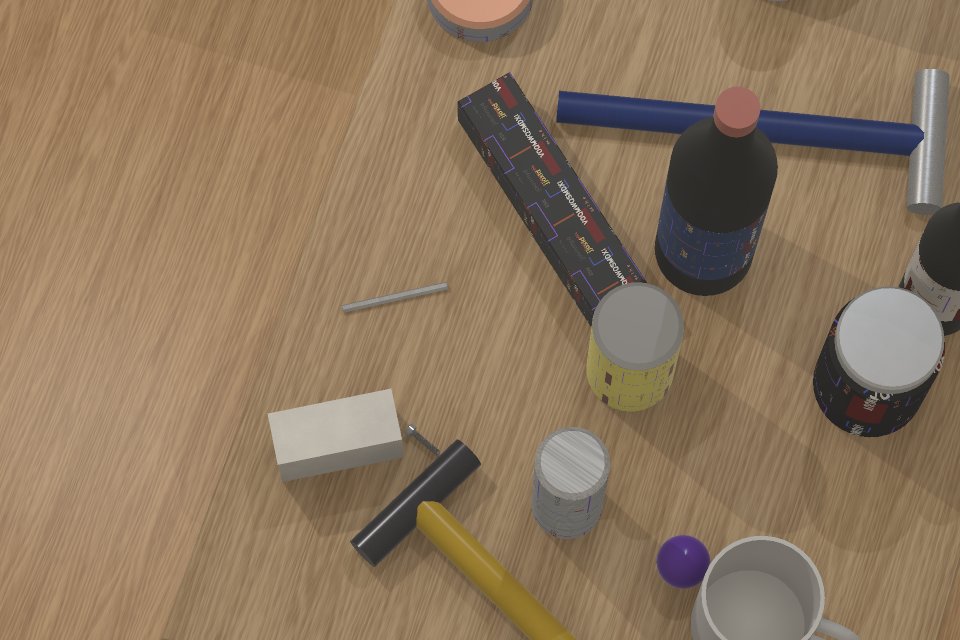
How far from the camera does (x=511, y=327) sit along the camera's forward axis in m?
2.228

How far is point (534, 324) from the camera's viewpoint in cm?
222.9

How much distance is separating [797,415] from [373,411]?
322 millimetres

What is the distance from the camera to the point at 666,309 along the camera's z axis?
2.105 metres

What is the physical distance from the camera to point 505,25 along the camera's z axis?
227.1 centimetres

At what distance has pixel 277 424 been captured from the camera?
2150mm

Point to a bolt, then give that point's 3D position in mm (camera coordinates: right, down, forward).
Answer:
[420, 439], at (-45, 89, 2195)

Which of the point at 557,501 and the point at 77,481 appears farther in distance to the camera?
the point at 77,481

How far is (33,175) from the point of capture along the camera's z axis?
10.104 ft

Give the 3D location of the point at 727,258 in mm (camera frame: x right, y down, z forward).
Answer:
(182, -45, 2152)

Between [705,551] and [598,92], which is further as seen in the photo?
[598,92]

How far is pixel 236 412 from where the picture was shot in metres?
3.005

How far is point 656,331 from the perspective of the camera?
2.100 m

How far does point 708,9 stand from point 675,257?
23.6 cm

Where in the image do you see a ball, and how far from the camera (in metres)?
[683,561], 2.136 metres

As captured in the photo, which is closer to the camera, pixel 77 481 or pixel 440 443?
pixel 440 443

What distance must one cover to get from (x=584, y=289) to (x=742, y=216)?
176mm

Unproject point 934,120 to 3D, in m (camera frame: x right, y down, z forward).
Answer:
(0.349, -0.153, 2.249)

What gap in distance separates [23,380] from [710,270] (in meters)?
1.061
